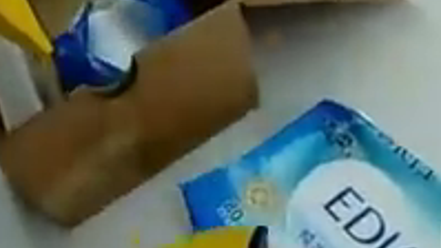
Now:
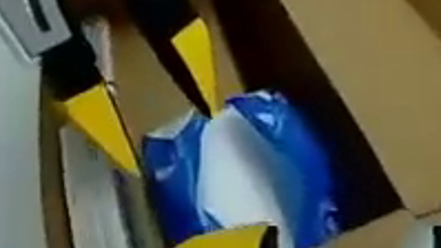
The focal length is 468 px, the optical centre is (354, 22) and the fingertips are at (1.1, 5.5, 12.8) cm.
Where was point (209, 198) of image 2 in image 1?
[97, 50]
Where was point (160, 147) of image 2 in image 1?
[62, 39]
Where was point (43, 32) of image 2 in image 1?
out of view
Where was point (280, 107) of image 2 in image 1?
out of view
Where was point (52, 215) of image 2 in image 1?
out of view
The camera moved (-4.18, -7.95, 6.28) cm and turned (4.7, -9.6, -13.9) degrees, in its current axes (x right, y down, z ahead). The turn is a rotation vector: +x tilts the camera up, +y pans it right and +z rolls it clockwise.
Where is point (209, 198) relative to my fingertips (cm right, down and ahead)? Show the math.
In image 1: (97, 50)
Lens distortion: too large to triangulate
Depth ≈ 21.0 cm
Right of the camera ≈ -7.1 cm
Down from the camera ≈ 8.6 cm
Offset = (right, down, depth) - fingertips = (-7.1, 8.6, 21.0) - (1.1, 5.5, 12.8) = (-8.2, 3.1, 8.2) cm
Between the fingers? no
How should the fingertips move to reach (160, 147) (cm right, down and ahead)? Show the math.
In image 1: (62, 39)
Lens distortion: too large to triangulate
Depth ≈ 24.7 cm
Right of the camera ≈ -11.2 cm
Down from the camera ≈ 7.2 cm
Offset = (right, down, depth) - fingertips = (-11.2, 7.2, 24.7) - (1.1, 5.5, 12.8) = (-12.3, 1.7, 11.9) cm
Between the fingers? no
